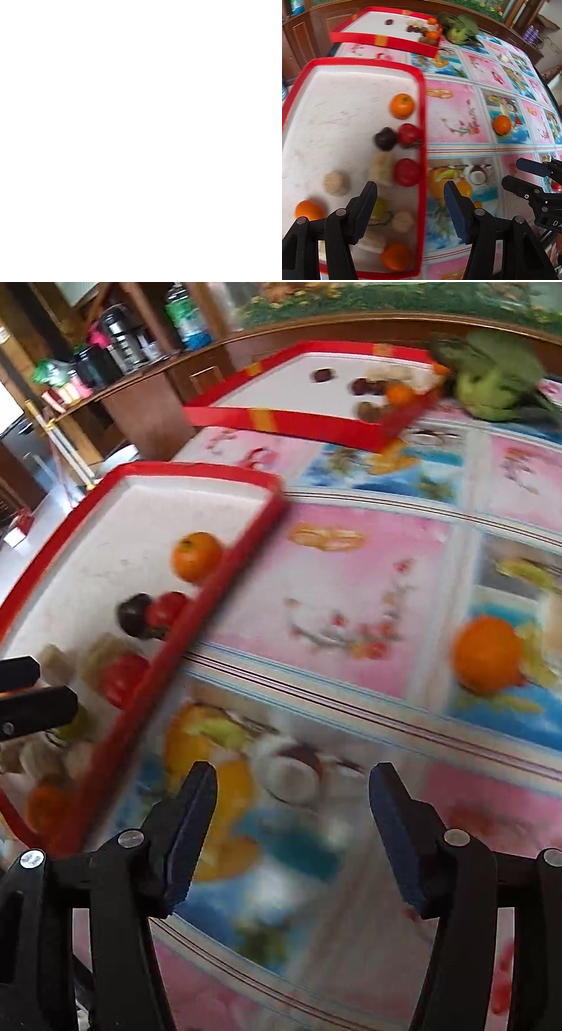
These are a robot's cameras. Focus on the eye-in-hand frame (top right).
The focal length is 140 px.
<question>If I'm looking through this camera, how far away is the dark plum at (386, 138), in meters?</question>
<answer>0.165 meters.</answer>
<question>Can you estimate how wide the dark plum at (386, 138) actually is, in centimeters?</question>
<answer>2.9 centimeters.</answer>
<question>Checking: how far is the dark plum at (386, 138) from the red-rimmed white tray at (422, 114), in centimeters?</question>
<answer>6.1 centimeters.</answer>
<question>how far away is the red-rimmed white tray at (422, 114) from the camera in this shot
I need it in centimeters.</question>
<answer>19.0 centimeters.</answer>
